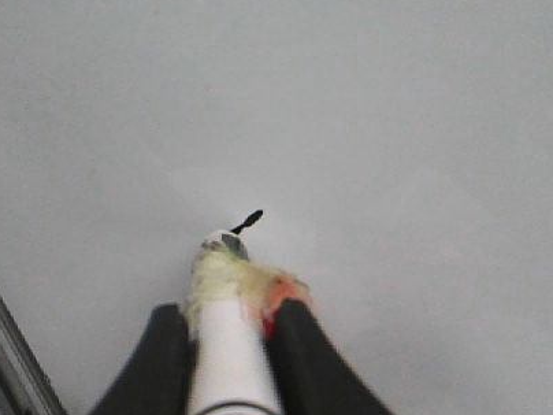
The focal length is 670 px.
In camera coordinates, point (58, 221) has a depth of 10.2 inches.
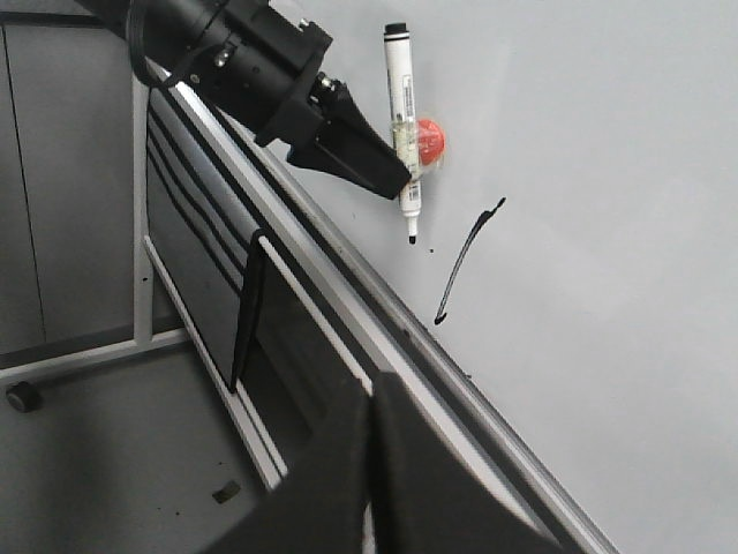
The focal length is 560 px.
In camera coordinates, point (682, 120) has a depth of 9.7 inches.
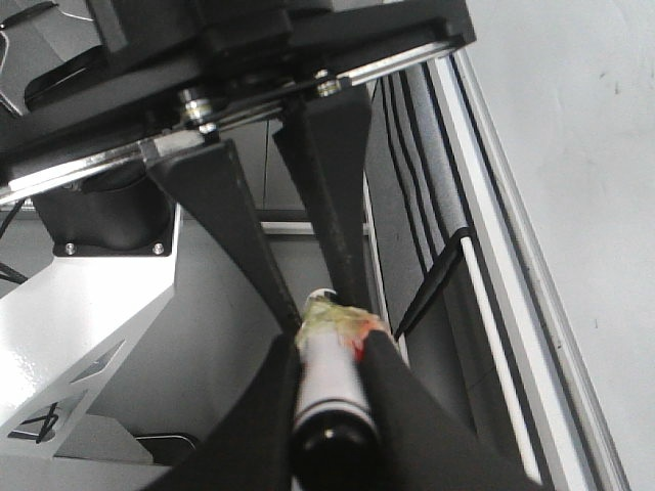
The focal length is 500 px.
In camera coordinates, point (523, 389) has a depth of 16.0 inches.
